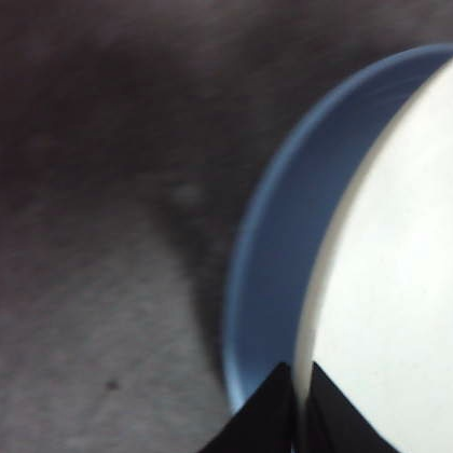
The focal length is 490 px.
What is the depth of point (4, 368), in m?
0.149
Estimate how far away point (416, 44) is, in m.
0.196
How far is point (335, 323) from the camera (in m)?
0.118
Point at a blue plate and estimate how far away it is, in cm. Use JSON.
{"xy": [309, 173], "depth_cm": 17.4}
